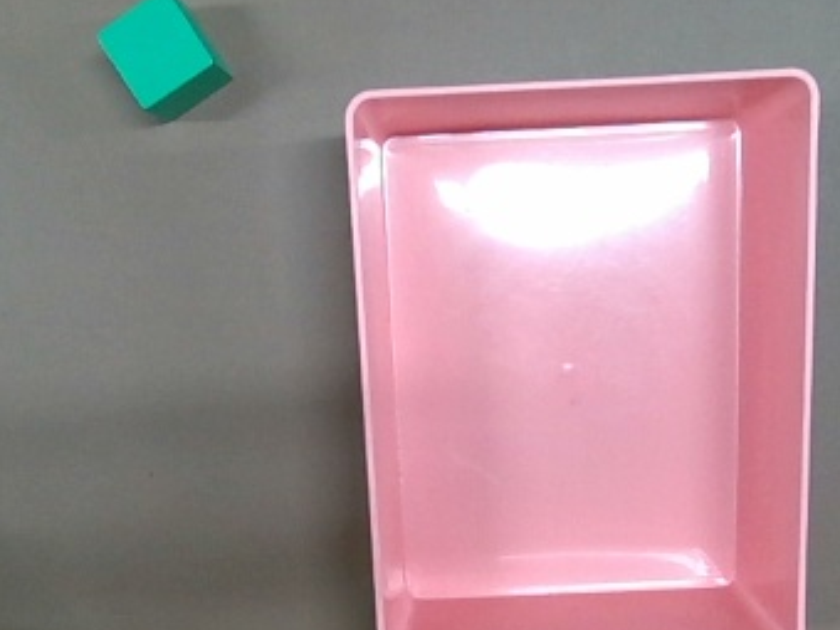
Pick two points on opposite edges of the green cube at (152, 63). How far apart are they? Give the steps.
Real span ≈ 5.1 cm
Edge pixels: (124, 83), (201, 32)
Span in the image = sqrt((201 - 124)^2 + (83 - 32)^2) = 92 px
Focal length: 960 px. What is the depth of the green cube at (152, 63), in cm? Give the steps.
Depth = focal length * real span / span in the image = 960 * 5.1 / 92 = 53.2 cm
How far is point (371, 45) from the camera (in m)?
0.573
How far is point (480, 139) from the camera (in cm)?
58.1
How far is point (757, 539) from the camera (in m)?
0.592
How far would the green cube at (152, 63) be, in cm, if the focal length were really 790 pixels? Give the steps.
Depth = focal length * real span / span in the image = 790 * 5.1 / 92 = 43.8 cm
